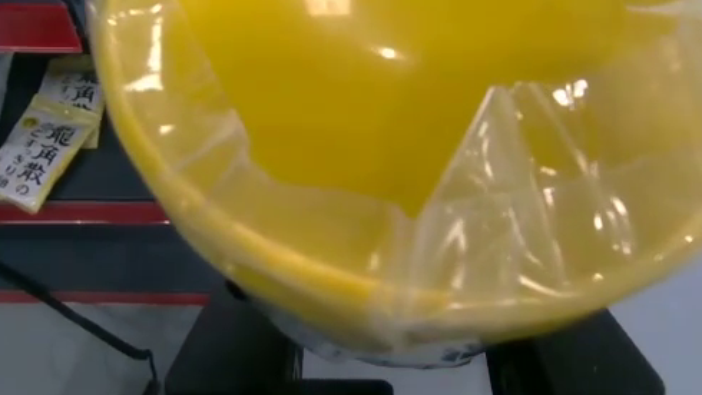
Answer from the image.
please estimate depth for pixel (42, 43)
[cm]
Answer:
about 39.6 centimeters
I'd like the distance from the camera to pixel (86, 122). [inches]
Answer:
about 31.1 inches
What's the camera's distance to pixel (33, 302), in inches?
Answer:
about 45.1 inches
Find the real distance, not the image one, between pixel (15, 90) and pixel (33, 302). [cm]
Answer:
about 56.9 centimeters
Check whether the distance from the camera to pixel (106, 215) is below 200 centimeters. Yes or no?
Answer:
yes
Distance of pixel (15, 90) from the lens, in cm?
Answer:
about 83.6 centimeters
